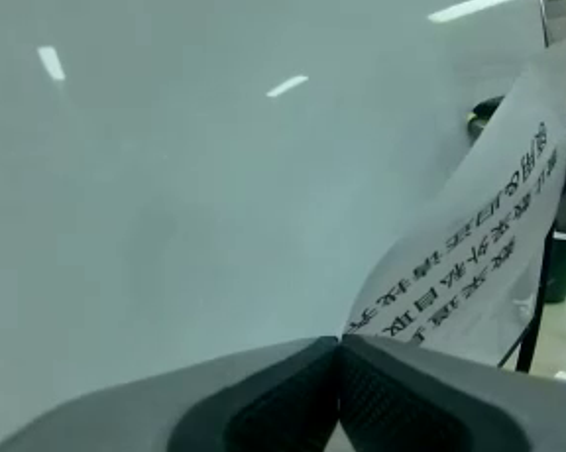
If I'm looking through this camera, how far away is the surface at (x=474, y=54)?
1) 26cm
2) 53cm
1
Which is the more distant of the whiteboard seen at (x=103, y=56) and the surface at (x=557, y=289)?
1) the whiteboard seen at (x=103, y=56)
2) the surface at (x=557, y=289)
2
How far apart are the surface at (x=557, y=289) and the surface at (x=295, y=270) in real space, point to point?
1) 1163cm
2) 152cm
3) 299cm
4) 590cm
3
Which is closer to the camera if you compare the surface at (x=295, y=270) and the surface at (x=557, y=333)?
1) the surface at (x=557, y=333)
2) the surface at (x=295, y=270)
2
